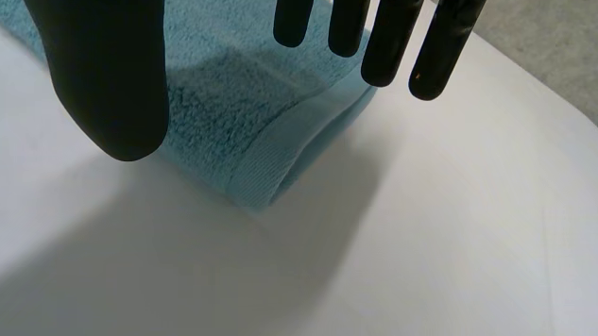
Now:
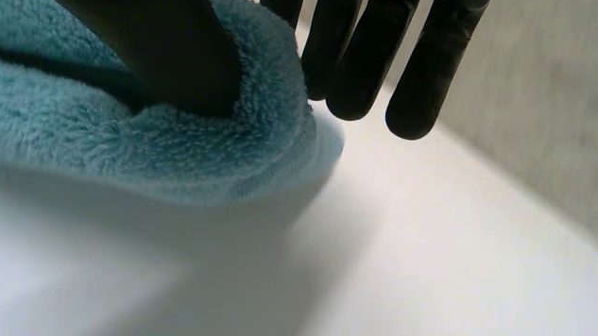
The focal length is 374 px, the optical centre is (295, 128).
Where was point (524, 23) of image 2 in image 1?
out of view
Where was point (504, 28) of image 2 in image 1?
out of view
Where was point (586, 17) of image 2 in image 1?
out of view
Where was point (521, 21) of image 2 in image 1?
out of view
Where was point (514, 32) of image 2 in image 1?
out of view
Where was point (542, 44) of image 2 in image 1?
out of view
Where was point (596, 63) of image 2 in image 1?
out of view
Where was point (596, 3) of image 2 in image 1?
out of view
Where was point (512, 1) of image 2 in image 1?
out of view
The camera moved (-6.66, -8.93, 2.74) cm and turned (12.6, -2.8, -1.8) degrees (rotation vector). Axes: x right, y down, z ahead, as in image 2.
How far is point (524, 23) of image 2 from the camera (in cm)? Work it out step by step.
In image 1: out of view, so can't triangulate
Depth ~ 51.8 cm
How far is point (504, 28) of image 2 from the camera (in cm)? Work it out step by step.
In image 1: out of view, so can't triangulate
Depth ~ 53.3 cm
